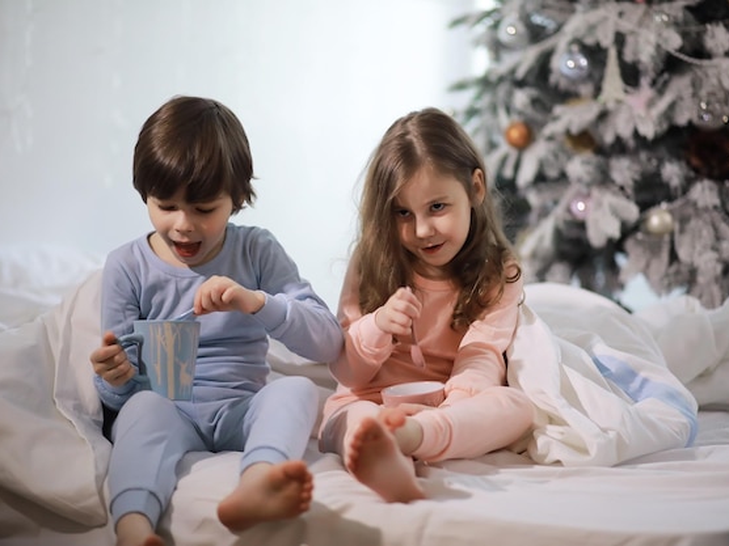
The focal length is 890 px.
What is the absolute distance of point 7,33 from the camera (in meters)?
2.82

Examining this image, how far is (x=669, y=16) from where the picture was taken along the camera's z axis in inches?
117

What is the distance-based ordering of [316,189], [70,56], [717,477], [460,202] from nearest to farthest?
[717,477], [460,202], [70,56], [316,189]

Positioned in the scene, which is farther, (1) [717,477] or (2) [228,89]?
(2) [228,89]

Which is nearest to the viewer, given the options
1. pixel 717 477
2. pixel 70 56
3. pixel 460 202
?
pixel 717 477

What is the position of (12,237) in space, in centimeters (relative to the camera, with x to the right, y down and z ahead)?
(-115, -12, 293)

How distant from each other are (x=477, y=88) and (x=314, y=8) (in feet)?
2.42

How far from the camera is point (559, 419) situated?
1.45 meters

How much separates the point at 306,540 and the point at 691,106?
7.57ft

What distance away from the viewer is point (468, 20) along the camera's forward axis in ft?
11.1

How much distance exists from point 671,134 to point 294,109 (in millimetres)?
1420

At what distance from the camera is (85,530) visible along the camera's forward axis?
4.30 feet

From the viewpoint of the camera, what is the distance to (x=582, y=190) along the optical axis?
10.4 feet

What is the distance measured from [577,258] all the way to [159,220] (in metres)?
2.17

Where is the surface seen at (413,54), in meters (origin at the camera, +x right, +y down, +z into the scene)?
(0.22, -1.00, 4.08)

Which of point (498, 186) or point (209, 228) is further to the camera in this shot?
point (498, 186)

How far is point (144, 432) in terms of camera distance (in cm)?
130

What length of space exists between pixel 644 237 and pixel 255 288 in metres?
1.94

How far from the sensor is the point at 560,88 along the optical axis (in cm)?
321

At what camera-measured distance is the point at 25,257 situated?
9.22ft

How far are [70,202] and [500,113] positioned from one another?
1.56 metres

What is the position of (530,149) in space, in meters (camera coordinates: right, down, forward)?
(0.60, -0.45, 3.24)
